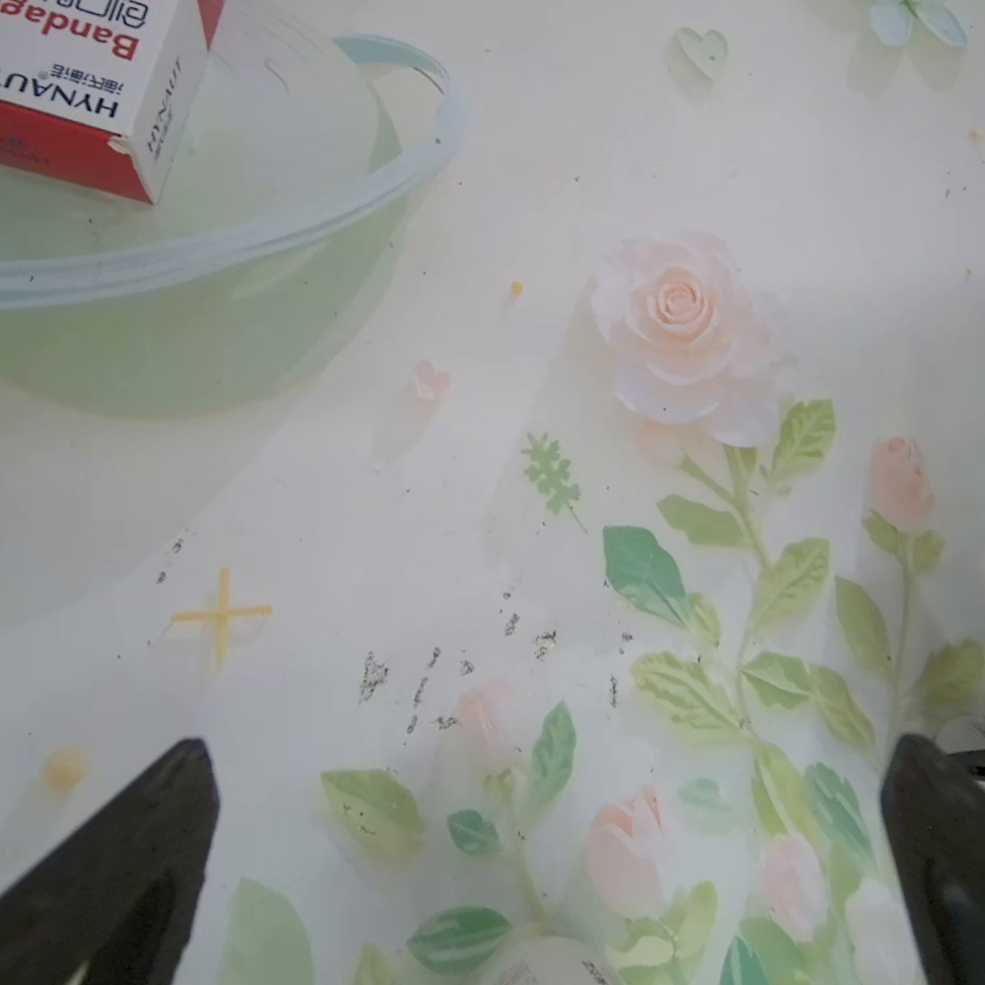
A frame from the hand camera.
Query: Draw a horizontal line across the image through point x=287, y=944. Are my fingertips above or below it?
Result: above
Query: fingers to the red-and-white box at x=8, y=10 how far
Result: 30.5 centimetres
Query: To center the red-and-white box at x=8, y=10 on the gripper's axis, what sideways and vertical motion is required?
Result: 19.7 centimetres to the left, 9.2 centimetres up
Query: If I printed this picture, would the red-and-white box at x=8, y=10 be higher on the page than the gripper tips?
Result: yes
